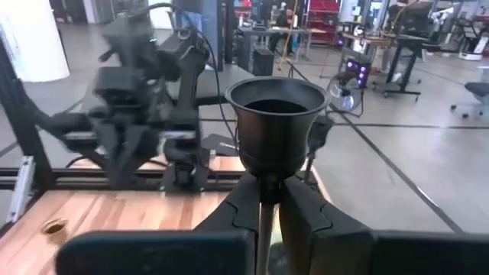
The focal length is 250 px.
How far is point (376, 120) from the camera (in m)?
3.25
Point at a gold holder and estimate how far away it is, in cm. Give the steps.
Location: (53, 229)
Edge pixels: (54, 219), (54, 244)
Span in the image = 244 - 219 = 25 px
True span ≈ 3.5 cm
Distance = focal length × true span / span in the image = 250 × 3.5 / 25 = 35.0 cm
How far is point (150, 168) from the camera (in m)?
0.73
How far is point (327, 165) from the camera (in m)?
2.29
